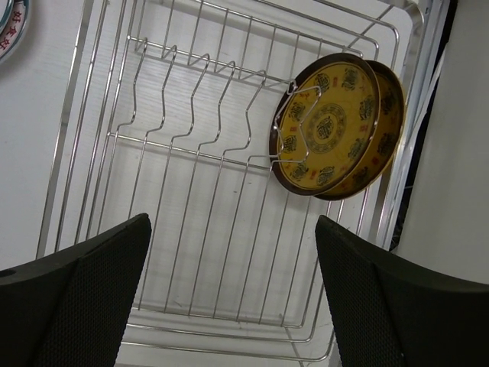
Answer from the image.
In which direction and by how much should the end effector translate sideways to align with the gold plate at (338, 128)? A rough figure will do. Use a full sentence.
The lateral move that lines the hand up with the gold plate at (338, 128) is 10 cm right.

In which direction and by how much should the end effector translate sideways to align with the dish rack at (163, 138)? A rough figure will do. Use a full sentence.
The lateral move that lines the hand up with the dish rack at (163, 138) is 9 cm left.

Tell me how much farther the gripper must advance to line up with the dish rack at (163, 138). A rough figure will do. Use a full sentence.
Measured along the approach axis, the fingertips are short of the dish rack at (163, 138) by 20 cm.

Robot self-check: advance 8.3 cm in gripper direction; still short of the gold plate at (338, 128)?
Yes.

